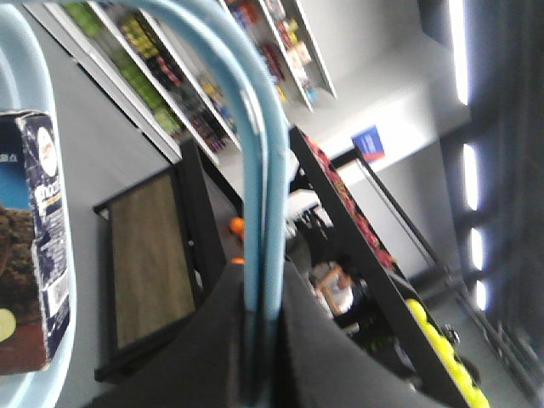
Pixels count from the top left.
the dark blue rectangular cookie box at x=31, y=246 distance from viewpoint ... 19.5 centimeters
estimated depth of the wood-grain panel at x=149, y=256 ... 176.7 centimeters
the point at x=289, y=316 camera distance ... 8.6 centimeters
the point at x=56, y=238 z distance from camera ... 21.1 centimeters
